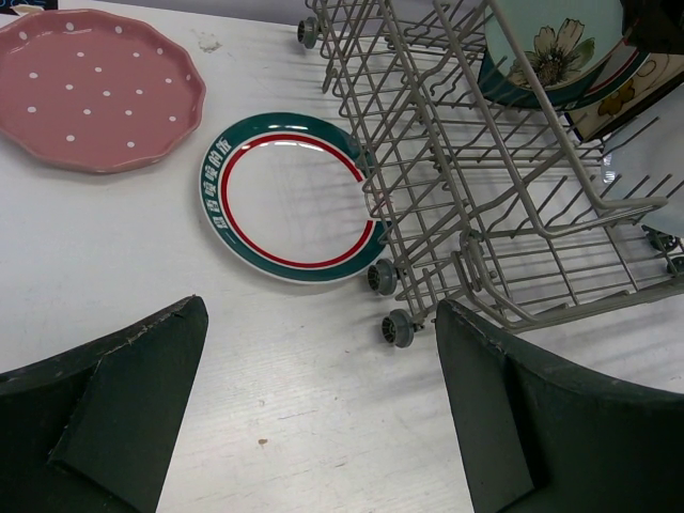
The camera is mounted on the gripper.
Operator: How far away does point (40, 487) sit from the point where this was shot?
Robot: 0.071 m
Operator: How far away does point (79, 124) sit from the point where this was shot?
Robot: 0.383 m
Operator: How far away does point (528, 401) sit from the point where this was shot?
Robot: 0.077 m
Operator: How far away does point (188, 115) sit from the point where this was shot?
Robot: 0.426 m
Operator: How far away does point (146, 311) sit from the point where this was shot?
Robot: 0.344 m
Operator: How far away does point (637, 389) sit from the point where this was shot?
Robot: 0.070 m
